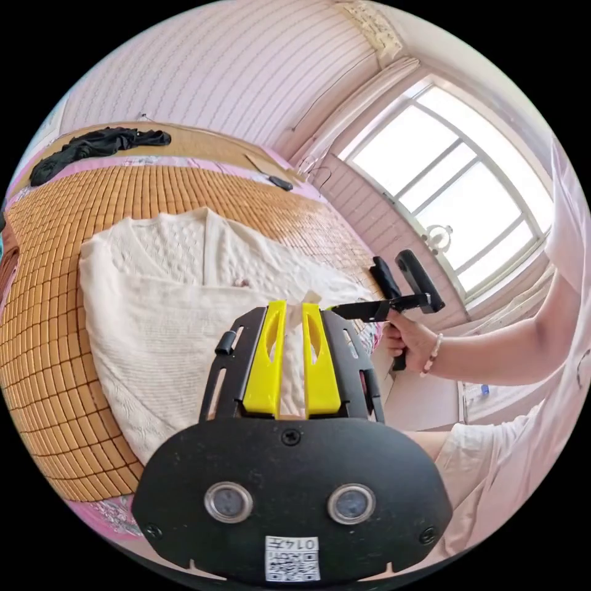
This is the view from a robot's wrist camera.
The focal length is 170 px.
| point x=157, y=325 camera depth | 20 cm |
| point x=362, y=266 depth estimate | 89 cm |
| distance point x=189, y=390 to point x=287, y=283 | 32 cm |
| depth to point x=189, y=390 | 19 cm |
